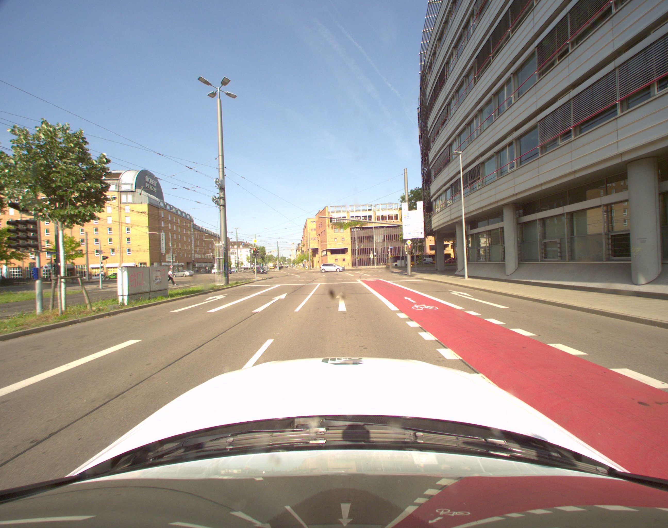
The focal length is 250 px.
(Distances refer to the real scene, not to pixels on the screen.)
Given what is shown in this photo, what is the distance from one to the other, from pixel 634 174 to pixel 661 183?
0.76 metres

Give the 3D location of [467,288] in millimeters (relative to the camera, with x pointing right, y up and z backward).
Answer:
(6646, -1334, -12870)

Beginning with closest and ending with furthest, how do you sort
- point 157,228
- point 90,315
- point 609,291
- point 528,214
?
point 90,315, point 609,291, point 528,214, point 157,228

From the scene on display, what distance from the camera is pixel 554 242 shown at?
11962mm

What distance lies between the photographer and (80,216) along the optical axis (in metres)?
7.74

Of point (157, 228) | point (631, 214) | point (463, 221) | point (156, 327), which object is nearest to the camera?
point (156, 327)

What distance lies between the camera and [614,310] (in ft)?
21.4

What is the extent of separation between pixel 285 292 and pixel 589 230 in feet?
45.7

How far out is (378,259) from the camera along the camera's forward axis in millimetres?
78135

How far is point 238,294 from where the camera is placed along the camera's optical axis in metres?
12.8

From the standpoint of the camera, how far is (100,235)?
213 feet

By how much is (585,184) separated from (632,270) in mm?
4109

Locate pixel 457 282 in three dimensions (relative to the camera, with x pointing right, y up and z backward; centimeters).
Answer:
(715, -119, -1505)

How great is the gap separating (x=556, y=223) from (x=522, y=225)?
203 cm

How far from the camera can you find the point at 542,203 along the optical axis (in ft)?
41.2

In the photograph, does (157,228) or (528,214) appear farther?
(157,228)

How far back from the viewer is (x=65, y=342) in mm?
5113

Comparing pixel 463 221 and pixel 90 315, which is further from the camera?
pixel 463 221

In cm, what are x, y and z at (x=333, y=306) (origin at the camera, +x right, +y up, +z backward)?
(-20, -150, -875)

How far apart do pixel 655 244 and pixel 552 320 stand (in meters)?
5.34

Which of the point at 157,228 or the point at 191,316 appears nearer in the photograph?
the point at 191,316

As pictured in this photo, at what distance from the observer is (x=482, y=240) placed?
20039 mm

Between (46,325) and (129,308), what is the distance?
223 centimetres
